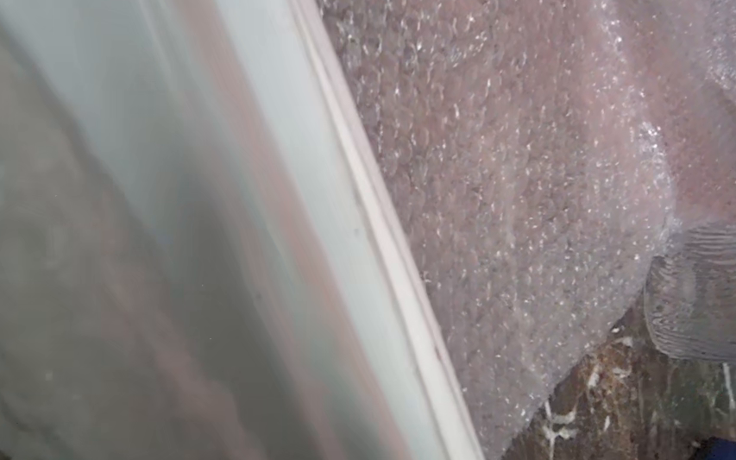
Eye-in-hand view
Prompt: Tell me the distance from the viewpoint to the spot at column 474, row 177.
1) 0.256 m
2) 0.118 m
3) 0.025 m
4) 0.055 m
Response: 1)

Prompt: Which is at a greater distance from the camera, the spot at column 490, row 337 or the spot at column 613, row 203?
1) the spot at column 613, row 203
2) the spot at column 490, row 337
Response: 1)

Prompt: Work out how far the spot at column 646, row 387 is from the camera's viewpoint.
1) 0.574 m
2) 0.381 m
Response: 2)

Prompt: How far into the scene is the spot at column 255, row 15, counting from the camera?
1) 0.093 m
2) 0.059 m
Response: 1)

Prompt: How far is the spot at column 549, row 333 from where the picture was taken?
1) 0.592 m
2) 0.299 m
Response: 2)

